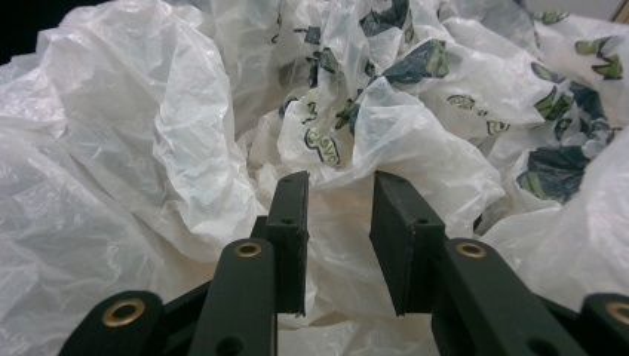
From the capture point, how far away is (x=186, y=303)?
0.222 ft

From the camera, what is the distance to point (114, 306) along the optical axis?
2.35 inches

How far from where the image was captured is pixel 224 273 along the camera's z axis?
66 millimetres

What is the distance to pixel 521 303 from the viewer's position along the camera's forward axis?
2.27 inches

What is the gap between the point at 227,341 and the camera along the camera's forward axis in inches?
2.04

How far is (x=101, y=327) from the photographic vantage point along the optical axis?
0.055 metres
